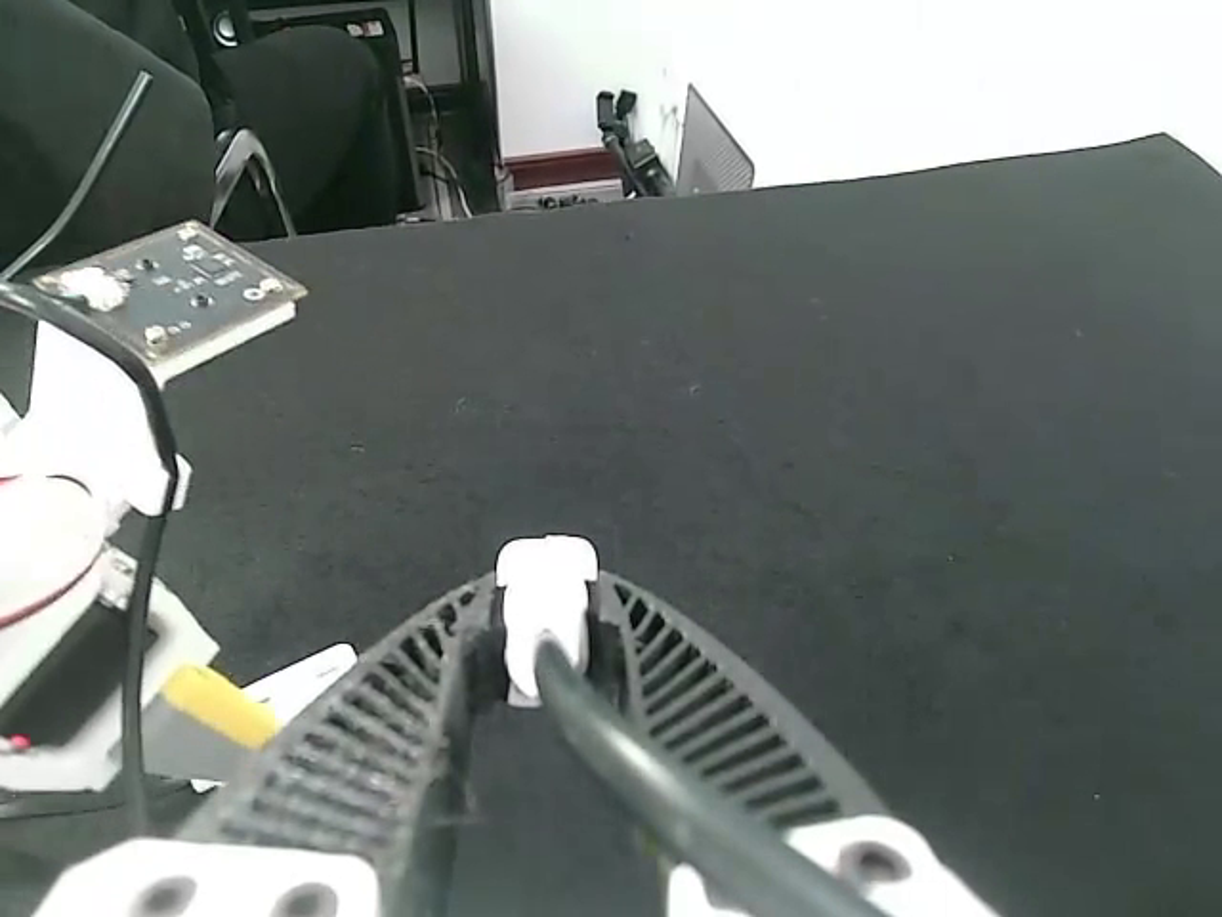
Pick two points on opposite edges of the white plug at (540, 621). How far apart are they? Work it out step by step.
True size ≈ 1.2 cm
Edges: (501, 621), (587, 621)
Apparent size = 587 − 501 = 86 px
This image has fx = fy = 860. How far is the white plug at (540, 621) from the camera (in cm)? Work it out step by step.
Depth = focal length × true size / apparent size = 860 × 1.2 / 86 = 12.0 cm
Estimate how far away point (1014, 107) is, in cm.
66.0
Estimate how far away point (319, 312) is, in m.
0.400
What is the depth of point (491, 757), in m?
0.263
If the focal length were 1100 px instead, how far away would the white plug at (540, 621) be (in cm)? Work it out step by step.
Depth = focal length × true size / apparent size = 1100 × 1.2 / 86 = 15.3 cm
